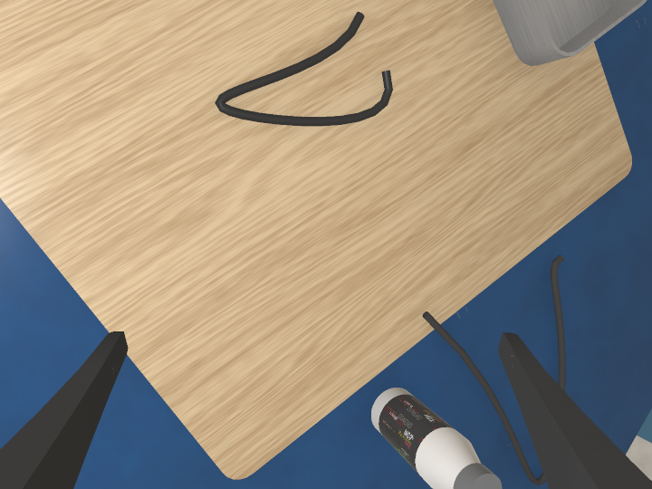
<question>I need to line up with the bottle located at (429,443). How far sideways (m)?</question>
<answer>right by 0.08</answer>
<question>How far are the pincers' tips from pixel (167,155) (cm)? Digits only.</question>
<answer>26</answer>
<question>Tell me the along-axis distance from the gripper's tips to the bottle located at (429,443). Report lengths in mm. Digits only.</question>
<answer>141</answer>
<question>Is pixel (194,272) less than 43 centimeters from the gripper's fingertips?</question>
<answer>Yes.</answer>
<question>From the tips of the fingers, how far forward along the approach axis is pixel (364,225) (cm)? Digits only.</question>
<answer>26</answer>
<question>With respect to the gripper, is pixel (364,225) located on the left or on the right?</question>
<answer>right</answer>
